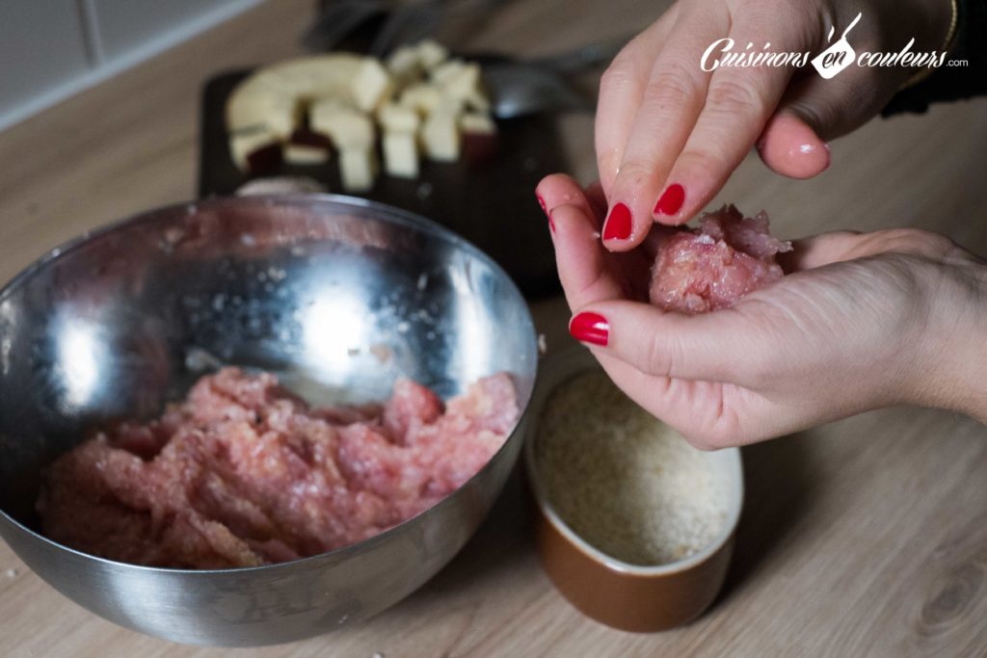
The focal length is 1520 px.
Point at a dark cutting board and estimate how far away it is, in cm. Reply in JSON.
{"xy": [439, 187], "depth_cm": 84.6}
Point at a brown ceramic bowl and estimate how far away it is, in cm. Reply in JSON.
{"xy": [609, 573], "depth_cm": 62.1}
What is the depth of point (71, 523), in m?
0.631
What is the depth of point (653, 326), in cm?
55.9
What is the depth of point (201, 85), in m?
0.920
